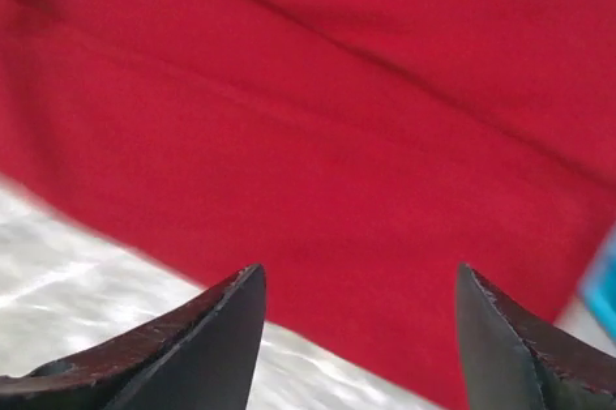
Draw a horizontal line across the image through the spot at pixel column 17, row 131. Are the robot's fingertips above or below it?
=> below
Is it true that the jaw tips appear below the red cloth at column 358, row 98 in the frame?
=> yes
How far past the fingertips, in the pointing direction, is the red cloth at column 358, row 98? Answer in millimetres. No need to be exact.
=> approx. 161 millimeters
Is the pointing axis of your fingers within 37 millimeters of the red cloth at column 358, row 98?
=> no
